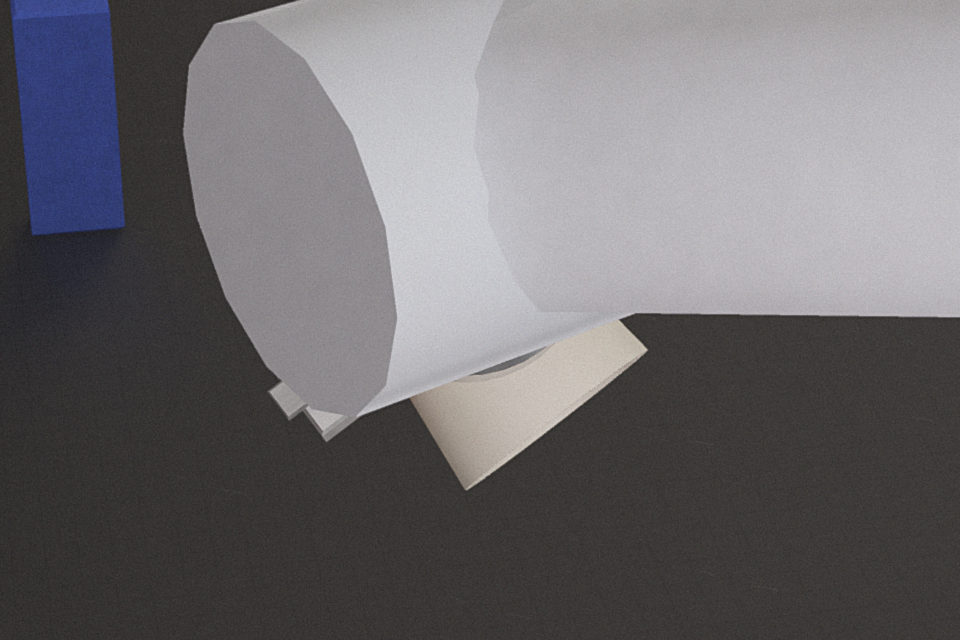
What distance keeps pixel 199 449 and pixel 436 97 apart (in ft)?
6.556

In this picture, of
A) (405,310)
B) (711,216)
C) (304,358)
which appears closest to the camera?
(711,216)

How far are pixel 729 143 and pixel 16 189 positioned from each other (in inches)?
97.22

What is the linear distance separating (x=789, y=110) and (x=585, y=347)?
0.321 m

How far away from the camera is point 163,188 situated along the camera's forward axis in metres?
2.867

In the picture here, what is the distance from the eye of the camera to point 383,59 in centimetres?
49.7

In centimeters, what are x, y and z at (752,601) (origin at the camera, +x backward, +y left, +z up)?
(-229.6, -23.3, -24.0)

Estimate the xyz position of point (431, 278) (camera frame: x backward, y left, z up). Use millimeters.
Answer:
(-494, 9, 8)

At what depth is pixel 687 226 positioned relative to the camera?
465 mm

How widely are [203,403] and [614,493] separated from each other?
1.329 ft

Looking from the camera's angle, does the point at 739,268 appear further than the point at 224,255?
No

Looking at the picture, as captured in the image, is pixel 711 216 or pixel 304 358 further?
pixel 304 358

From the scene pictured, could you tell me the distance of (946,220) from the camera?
0.427 metres

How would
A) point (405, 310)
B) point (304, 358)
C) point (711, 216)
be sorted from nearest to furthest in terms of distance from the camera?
point (711, 216)
point (405, 310)
point (304, 358)

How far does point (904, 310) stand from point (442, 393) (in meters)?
0.324

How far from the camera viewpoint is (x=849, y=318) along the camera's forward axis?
2669mm

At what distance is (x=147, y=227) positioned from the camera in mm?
2799

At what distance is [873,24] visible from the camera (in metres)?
0.440

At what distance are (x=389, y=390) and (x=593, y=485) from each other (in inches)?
75.99

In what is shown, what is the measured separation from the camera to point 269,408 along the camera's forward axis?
2.528 meters

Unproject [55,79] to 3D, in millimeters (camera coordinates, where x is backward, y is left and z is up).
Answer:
(-2686, 424, 240)

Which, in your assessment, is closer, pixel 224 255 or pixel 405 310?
pixel 405 310

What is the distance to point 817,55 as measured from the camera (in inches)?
17.46
